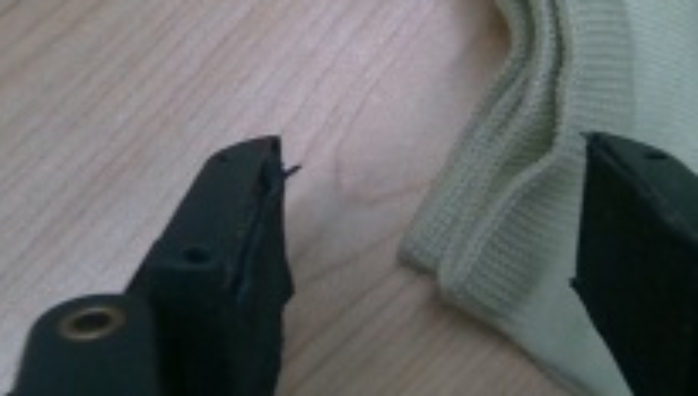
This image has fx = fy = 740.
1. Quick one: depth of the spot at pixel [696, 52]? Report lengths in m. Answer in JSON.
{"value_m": 0.125}
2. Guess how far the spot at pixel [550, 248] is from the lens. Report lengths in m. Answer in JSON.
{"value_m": 0.106}
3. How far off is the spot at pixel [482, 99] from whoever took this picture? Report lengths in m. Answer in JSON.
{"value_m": 0.131}
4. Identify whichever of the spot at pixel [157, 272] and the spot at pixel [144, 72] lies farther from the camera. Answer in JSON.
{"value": "spot at pixel [144, 72]"}
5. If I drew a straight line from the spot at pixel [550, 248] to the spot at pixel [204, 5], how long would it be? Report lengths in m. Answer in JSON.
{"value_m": 0.075}
